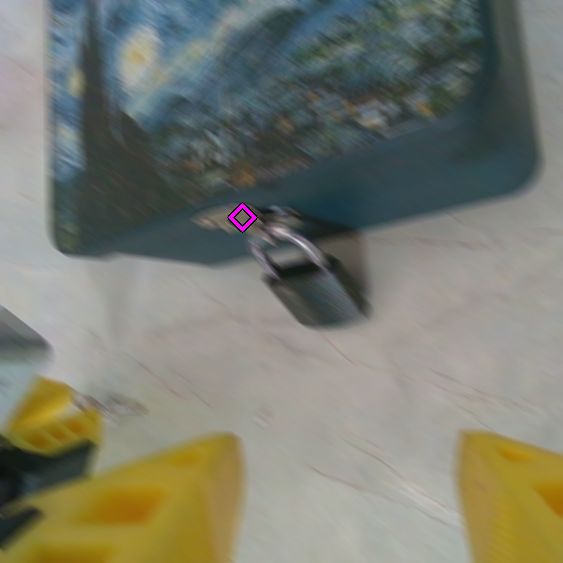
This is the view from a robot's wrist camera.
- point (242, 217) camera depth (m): 0.146
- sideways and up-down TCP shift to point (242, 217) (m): 0.033 to the left, then 0.027 up
